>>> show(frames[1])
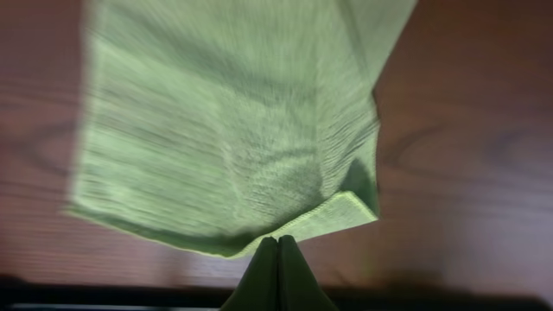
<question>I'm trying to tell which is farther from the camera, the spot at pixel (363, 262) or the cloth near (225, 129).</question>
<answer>The spot at pixel (363, 262)</answer>
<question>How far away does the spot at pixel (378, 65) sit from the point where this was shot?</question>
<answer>0.233 metres</answer>
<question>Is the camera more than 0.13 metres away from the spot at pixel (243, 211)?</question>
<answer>Yes</answer>
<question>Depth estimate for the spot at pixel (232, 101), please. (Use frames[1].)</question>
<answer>0.243 metres</answer>
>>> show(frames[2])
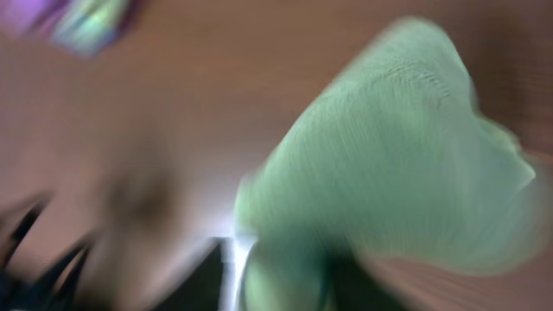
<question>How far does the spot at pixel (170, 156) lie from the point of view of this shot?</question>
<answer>0.425 metres</answer>
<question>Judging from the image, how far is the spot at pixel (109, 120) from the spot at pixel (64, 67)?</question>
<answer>0.153 metres</answer>
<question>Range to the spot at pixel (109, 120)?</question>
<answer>0.465 metres</answer>
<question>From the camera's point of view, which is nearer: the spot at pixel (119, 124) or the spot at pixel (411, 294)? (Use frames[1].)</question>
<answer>The spot at pixel (119, 124)</answer>
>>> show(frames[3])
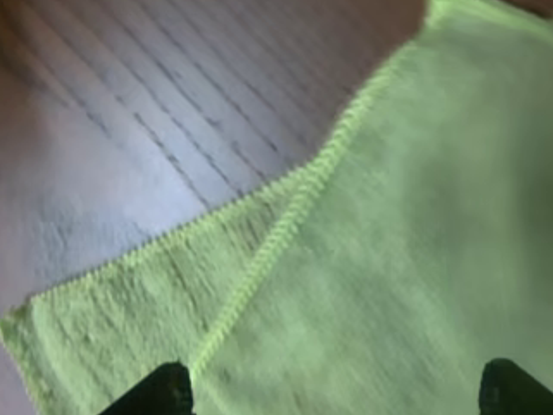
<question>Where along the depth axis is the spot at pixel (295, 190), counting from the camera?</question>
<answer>0.161 metres</answer>
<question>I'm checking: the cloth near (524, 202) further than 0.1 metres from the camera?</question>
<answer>Yes</answer>
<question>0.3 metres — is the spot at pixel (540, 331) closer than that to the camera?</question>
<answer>Yes</answer>
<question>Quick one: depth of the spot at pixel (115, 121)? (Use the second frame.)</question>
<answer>0.462 metres</answer>
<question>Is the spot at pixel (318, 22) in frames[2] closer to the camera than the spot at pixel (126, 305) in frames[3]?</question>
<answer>No</answer>
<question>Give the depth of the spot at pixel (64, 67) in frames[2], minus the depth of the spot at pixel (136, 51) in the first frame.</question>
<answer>0.275 metres</answer>
